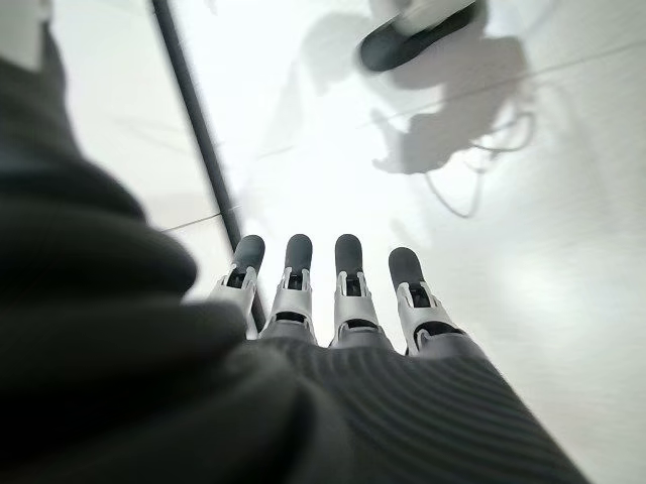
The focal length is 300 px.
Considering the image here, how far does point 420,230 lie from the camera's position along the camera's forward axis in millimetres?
557

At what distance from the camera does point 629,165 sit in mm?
429

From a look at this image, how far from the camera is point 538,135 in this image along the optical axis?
461 mm

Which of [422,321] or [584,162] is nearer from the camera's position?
[422,321]

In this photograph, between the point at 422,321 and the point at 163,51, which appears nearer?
the point at 422,321

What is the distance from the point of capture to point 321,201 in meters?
0.603

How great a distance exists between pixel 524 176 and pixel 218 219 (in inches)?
21.57

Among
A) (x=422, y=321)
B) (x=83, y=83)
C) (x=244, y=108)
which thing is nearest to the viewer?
(x=422, y=321)

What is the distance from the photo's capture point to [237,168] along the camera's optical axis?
2.085 ft

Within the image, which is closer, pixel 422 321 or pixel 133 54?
pixel 422 321

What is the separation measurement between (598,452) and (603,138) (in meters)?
0.573

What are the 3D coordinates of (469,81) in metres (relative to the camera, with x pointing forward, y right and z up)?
(0.474, 0.269, 0.259)

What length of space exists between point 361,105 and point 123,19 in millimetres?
430

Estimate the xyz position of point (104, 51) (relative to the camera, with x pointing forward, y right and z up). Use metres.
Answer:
(0.467, -0.304, 0.304)

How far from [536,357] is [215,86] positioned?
2.629 feet

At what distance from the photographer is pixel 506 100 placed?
1.522ft

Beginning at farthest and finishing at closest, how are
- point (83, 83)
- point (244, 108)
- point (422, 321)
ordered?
point (244, 108), point (83, 83), point (422, 321)

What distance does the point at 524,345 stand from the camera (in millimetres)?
546

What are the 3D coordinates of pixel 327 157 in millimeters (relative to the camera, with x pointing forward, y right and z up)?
(587, 56, 172)

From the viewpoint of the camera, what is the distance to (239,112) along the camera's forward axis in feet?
2.003

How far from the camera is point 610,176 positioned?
44.2 centimetres

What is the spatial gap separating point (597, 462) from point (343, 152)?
0.762 metres

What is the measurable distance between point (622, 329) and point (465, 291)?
0.244 m
